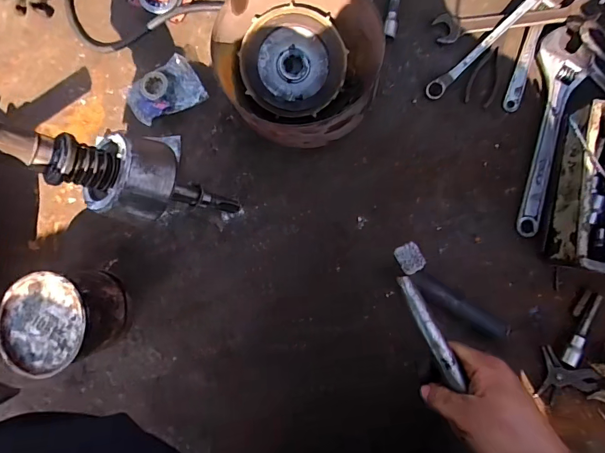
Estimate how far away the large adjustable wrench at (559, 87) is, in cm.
54.7
